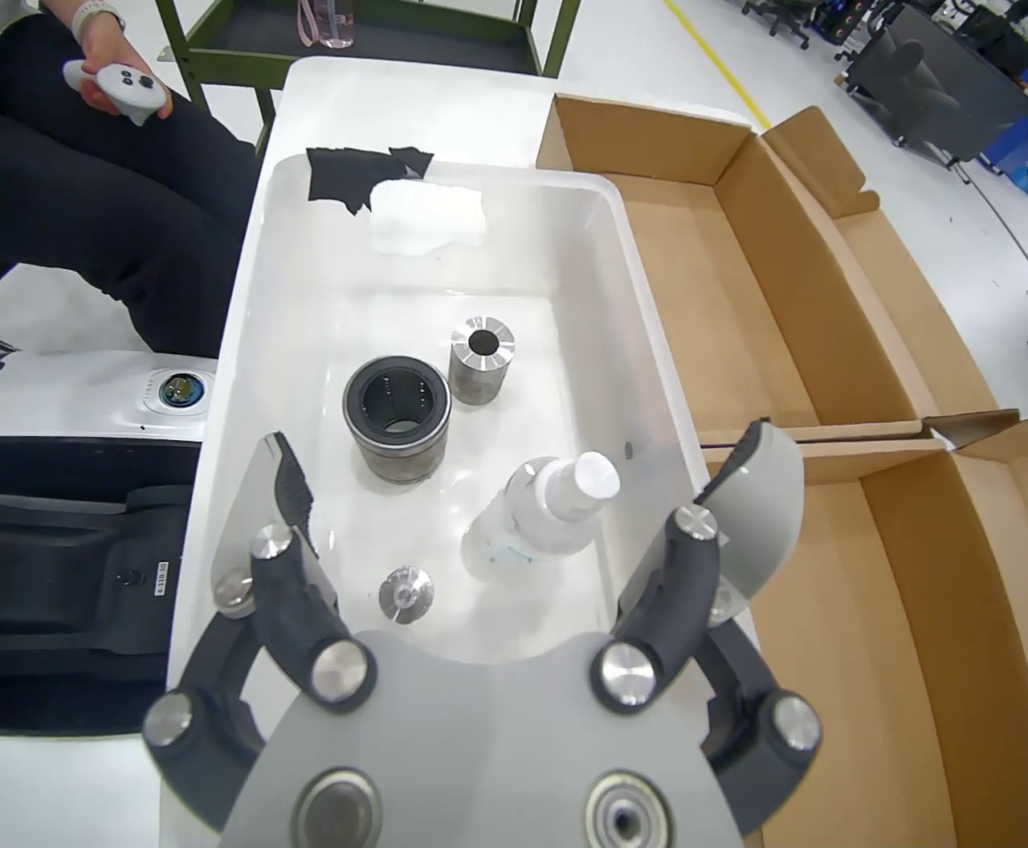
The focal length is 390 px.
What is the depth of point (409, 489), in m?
0.236
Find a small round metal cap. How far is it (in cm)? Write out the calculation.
Position in the image: (405, 593)
Opposite edges: (388, 576), (425, 613)
Apparent span = sqrt((425 - 388)^2 + (613 - 576)^2) = 52 px
Real span ≈ 2.4 cm
Distance from the camera = focal length * real span / apparent span = 390 * 2.4 / 52 = 18.0 cm
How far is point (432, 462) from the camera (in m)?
0.217
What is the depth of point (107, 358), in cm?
46.6
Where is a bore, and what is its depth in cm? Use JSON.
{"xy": [482, 356], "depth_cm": 22.3}
